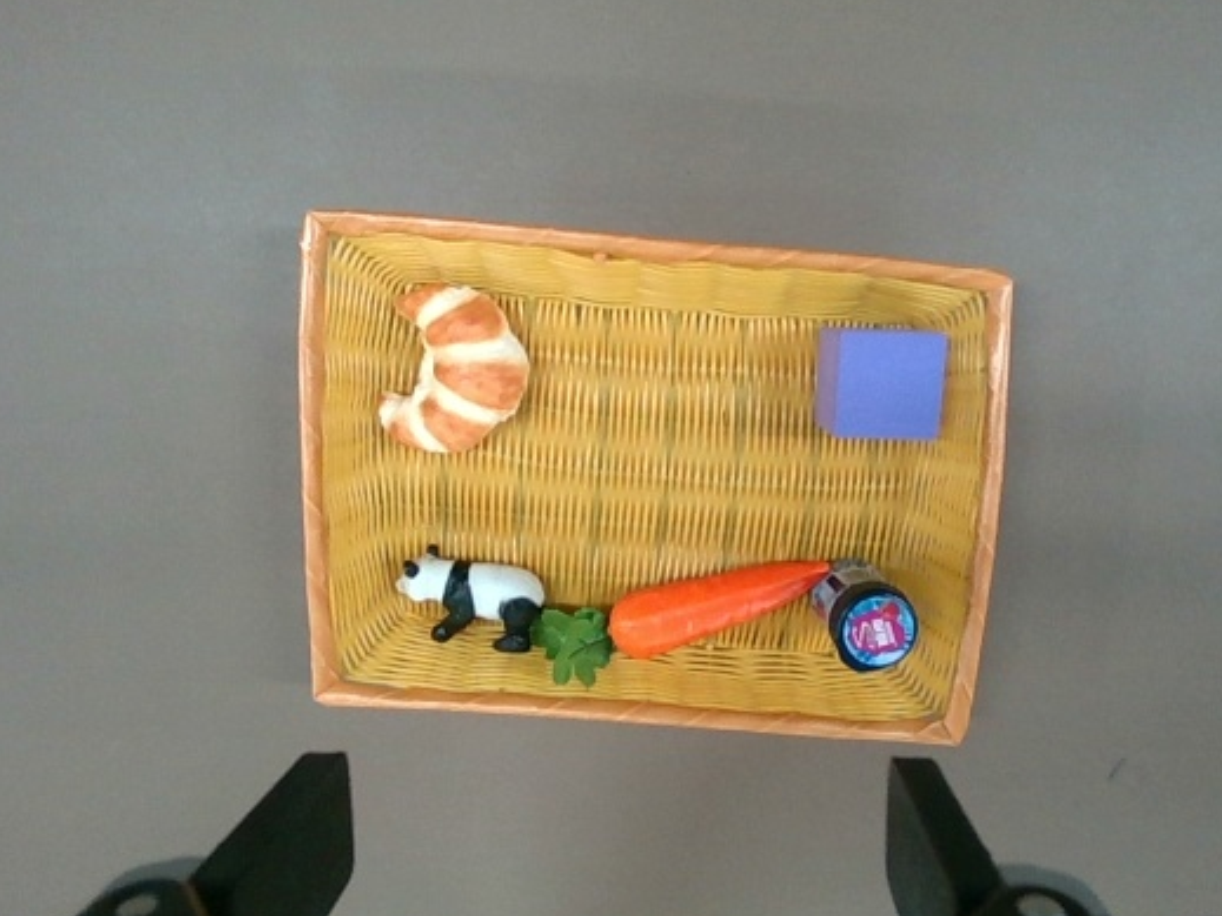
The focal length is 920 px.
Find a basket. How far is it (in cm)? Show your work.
Location: (665, 455)
Opposite edges: (303, 456), (996, 500)
Apparent size = sqrt((996 - 303)^2 + (500 - 456)^2) = 694 px
Actual size: about 39.6 cm
Distance = focal length * actual size / apparent size = 920 * 39.6 / 694 = 52.5 cm
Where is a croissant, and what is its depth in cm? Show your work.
Location: (472, 373)
Opposite edges: (444, 450), (470, 288)
Apparent size = sqrt((470 - 444)^2 + (450 - 288)^2) = 164 px
Actual size: about 9.6 cm
Distance = focal length * actual size / apparent size = 920 * 9.6 / 164 = 53.9 cm
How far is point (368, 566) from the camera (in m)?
0.563
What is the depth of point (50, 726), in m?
0.599
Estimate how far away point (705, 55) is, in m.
0.545
